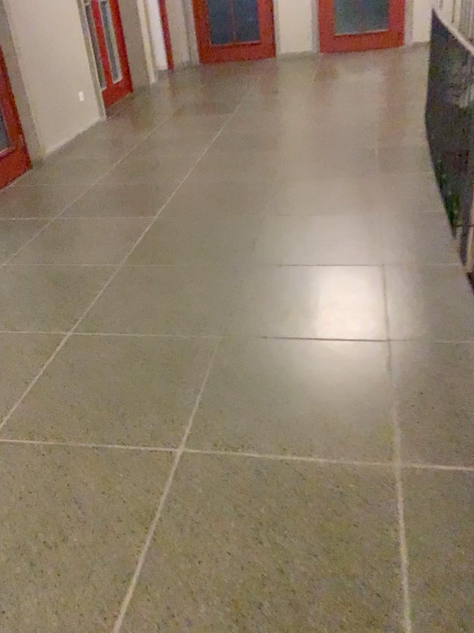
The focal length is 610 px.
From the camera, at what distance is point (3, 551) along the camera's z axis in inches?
67.7

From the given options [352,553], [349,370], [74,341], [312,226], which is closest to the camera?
[352,553]

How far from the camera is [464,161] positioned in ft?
9.61

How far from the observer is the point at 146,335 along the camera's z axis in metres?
2.63

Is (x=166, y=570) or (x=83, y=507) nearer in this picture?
(x=166, y=570)

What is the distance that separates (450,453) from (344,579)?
22.1 inches

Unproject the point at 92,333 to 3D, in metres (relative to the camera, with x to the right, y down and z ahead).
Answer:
(-0.64, 0.07, 2.69)

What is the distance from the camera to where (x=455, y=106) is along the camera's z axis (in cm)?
291

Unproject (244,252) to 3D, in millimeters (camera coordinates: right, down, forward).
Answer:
(37, -340, 3242)

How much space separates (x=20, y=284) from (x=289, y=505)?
2.04m

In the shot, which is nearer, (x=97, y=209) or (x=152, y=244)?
(x=152, y=244)

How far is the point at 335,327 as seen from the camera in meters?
2.55

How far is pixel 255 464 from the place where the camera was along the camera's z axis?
1.92m

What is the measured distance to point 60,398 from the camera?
230cm

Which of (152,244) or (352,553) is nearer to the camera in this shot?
(352,553)

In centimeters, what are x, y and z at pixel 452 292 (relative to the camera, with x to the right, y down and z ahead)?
(95, -10, 269)

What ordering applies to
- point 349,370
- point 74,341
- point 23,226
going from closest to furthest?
point 349,370
point 74,341
point 23,226

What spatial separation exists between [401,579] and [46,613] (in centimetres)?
89

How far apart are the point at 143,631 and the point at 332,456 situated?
0.75m

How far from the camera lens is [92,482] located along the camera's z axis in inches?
75.4

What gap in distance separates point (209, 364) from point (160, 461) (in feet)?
1.77

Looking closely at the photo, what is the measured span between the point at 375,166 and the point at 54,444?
308 centimetres

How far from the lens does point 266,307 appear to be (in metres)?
2.74
